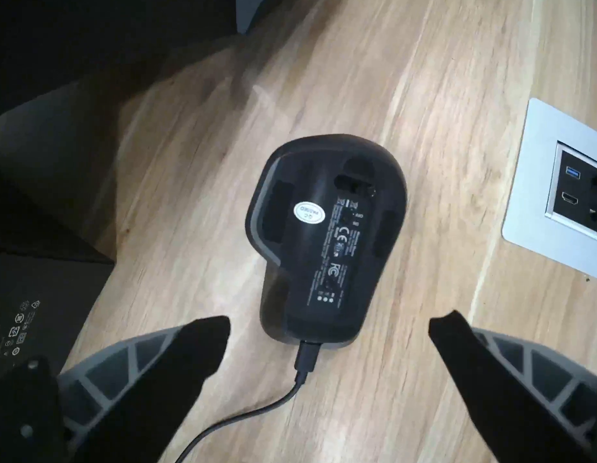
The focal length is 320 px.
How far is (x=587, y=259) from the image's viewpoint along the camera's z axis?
0.193 meters

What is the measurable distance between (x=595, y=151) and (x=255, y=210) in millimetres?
270

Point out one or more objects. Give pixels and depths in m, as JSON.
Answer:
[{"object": "mouse", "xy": [322, 238], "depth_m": 0.157}]

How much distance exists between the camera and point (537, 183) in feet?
0.665

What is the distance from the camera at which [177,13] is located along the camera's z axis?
0.138 metres

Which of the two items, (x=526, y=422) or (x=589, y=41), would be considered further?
(x=589, y=41)

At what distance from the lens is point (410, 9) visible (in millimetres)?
228

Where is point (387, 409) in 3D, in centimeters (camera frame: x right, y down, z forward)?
(5.5, 11.3, 18.5)

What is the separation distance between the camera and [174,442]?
0.187m

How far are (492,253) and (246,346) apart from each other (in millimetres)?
174

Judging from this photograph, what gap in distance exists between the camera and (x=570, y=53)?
22.0 centimetres

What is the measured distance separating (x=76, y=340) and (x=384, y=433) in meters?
0.211

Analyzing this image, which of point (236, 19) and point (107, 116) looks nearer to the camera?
point (236, 19)

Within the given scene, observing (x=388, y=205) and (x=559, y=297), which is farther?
(x=559, y=297)

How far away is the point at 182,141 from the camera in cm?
21.6

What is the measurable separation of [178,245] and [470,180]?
203 mm

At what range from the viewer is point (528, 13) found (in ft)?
0.744

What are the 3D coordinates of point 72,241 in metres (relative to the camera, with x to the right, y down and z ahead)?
(-0.140, 0.006, 0.188)
